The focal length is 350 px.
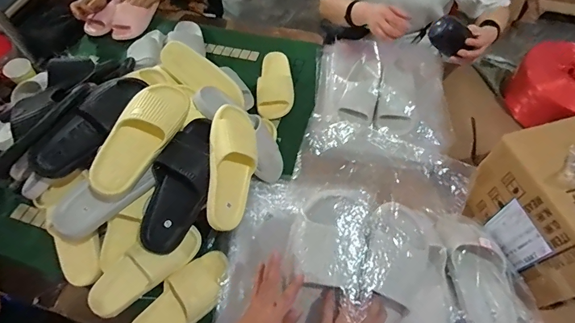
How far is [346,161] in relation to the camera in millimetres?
865

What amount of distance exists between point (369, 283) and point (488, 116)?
751 millimetres

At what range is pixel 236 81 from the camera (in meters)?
0.943

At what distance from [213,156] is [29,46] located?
0.932 metres

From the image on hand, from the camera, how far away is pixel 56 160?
0.698 meters

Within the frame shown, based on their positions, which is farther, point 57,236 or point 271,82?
point 271,82

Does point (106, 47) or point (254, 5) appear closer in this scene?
point (106, 47)

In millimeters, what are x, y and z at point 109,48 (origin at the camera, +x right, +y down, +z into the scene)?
(-581, -369, 1144)

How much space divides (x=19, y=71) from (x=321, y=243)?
976 mm

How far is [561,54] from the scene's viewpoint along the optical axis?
0.843m

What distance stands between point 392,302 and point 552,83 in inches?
28.01

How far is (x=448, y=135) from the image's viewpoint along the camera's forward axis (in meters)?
0.884

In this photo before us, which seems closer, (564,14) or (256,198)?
(256,198)

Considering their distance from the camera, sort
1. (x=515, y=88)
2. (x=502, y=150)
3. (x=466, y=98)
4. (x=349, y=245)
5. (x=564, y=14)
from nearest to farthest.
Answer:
(x=349, y=245) < (x=502, y=150) < (x=515, y=88) < (x=466, y=98) < (x=564, y=14)

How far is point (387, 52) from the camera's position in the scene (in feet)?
3.340

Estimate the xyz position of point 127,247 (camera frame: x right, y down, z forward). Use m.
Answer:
(-0.323, 0.174, 0.718)

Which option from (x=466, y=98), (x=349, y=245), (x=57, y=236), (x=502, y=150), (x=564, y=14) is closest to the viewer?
(x=349, y=245)

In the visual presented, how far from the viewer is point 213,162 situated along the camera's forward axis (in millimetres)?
679

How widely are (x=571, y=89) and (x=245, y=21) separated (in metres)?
1.666

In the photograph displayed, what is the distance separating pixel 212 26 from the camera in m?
1.114

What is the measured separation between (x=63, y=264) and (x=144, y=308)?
19.1cm

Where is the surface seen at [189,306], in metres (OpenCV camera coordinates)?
(-0.193, 0.286, 0.701)

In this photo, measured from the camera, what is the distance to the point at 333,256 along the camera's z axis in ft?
1.704
